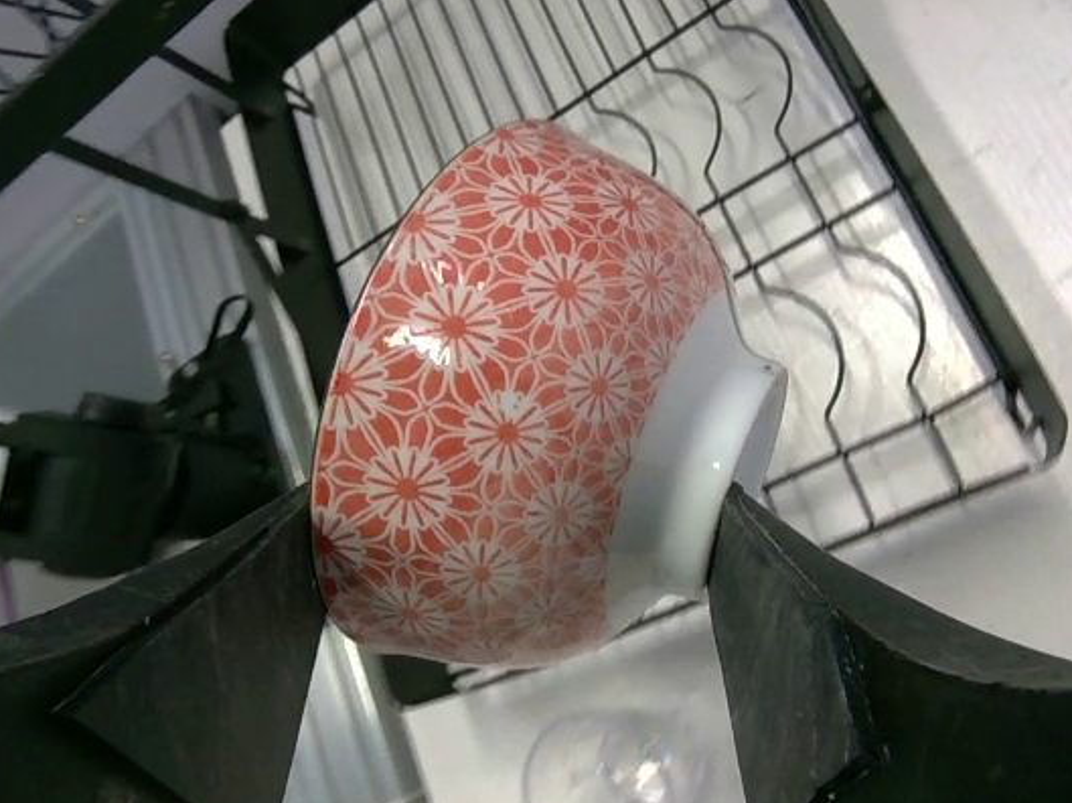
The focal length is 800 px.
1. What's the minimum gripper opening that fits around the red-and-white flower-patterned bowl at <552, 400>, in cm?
7 centimetres, roughly.
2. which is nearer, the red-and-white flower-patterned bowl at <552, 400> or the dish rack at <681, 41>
The red-and-white flower-patterned bowl sits closer.
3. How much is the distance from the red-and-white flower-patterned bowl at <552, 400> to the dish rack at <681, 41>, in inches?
approx 13 inches
